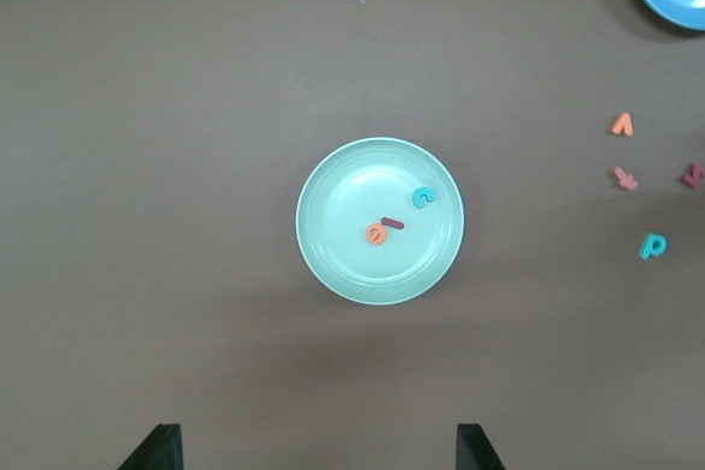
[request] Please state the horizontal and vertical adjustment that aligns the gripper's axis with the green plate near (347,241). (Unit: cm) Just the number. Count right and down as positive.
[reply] [0.6, -4.7]
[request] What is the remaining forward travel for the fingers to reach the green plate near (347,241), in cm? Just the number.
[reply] 41.1
